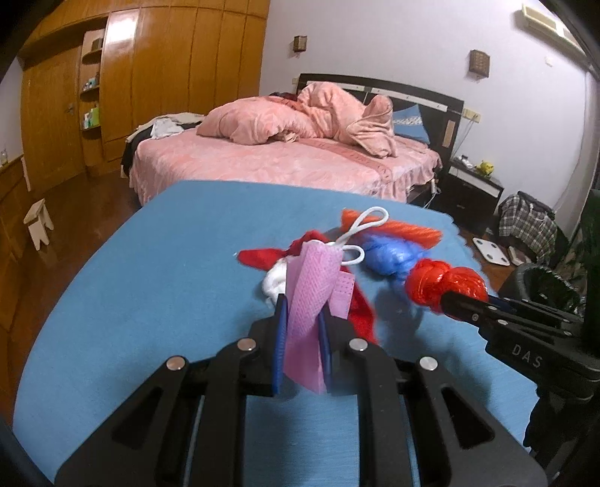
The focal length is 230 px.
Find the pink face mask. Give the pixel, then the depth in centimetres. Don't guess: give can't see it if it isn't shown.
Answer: <312, 289>, 10.4 centimeters
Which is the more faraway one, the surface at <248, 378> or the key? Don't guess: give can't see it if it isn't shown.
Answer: can't see it
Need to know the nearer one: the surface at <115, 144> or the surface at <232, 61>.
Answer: the surface at <115, 144>
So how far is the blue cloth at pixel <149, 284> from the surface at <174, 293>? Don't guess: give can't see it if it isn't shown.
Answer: 3.6 centimeters
